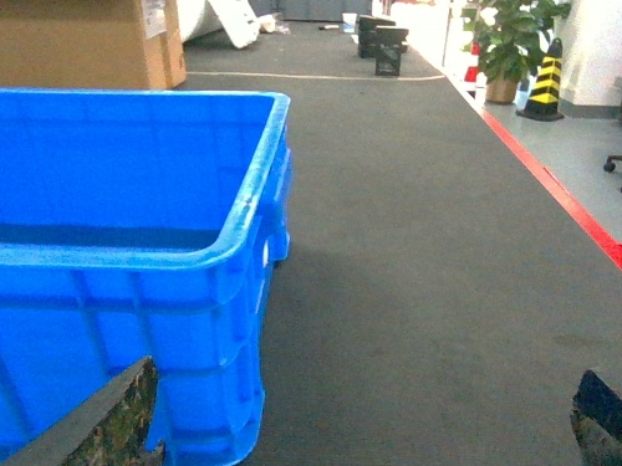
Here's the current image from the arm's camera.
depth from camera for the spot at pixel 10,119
21.3 in
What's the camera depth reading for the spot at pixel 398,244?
24.4 in
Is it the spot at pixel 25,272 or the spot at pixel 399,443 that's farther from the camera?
the spot at pixel 399,443
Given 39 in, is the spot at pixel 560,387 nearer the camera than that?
yep
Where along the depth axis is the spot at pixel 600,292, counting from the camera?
20.8 in
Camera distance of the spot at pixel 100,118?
21.1 in
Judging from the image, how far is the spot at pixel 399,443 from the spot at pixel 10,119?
20.1 in
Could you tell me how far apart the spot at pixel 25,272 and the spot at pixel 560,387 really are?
15.6 in
